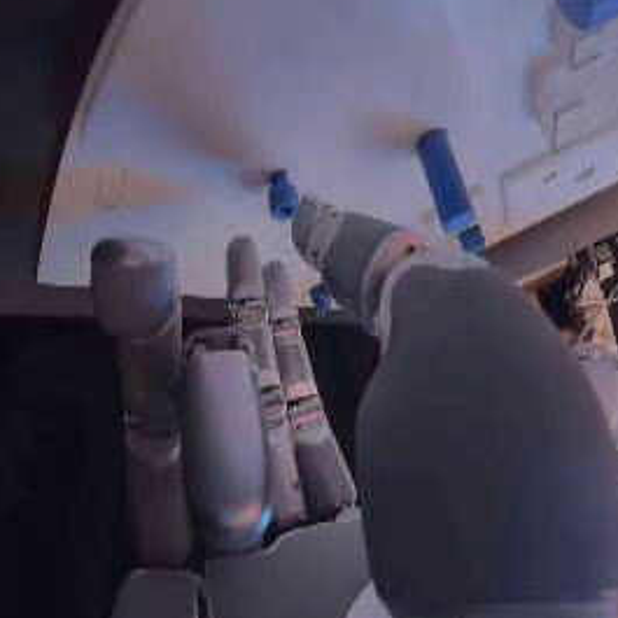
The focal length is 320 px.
Range to the spot at [260, 206]?
=> 0.172 metres
Looking at this photo, what's the depth of the spot at [120, 110]?
=> 0.096 metres
What's the distance from my viewpoint to the spot at [148, 199]?
=> 0.138 metres
camera to the spot at [313, 45] distance pls
=> 0.097 metres
The spot at [283, 68] and the spot at [441, 113]: which of them is farther from the lens?
=> The spot at [441, 113]
